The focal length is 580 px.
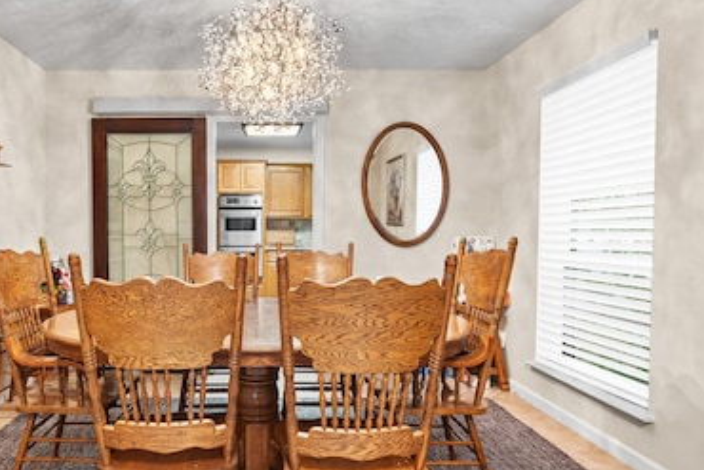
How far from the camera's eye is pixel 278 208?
7575 mm

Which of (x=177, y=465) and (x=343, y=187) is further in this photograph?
(x=343, y=187)

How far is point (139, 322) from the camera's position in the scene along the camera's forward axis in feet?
5.01

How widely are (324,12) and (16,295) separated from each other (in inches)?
88.1

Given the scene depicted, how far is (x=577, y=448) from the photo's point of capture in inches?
128

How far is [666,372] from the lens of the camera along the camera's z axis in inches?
111

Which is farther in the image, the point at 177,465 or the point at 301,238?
the point at 301,238

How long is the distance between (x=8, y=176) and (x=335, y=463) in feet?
10.2

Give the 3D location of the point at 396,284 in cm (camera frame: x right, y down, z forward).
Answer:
(11, 13, 160)

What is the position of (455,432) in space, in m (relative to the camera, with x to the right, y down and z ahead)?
(0.53, 1.06, 3.28)

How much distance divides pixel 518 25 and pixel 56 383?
10.9 feet

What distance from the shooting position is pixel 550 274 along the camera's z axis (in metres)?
3.89

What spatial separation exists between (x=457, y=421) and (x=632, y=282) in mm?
1117

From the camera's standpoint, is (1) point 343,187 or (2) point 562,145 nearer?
(2) point 562,145

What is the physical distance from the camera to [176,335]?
1.56 m

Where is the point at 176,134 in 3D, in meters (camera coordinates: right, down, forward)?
(-1.41, -0.81, 4.47)

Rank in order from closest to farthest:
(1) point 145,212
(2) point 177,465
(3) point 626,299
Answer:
(2) point 177,465 → (3) point 626,299 → (1) point 145,212

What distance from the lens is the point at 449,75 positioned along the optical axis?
15.5 ft

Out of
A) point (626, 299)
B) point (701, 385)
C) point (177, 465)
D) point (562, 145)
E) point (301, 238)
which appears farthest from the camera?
point (301, 238)

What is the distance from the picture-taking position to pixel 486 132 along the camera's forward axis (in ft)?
15.6

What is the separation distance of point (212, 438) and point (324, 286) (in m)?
0.56

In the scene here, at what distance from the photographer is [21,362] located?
2.21 m

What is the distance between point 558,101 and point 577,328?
1.36 metres
